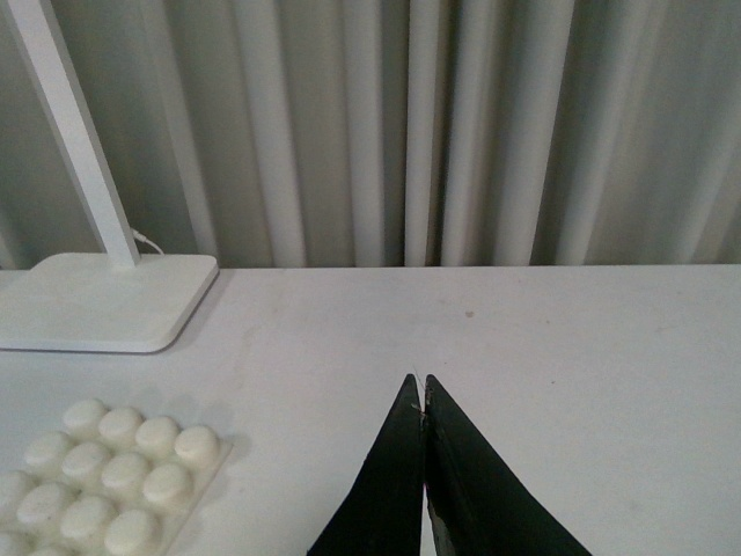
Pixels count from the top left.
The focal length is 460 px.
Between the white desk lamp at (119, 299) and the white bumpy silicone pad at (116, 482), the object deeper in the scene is the white desk lamp.
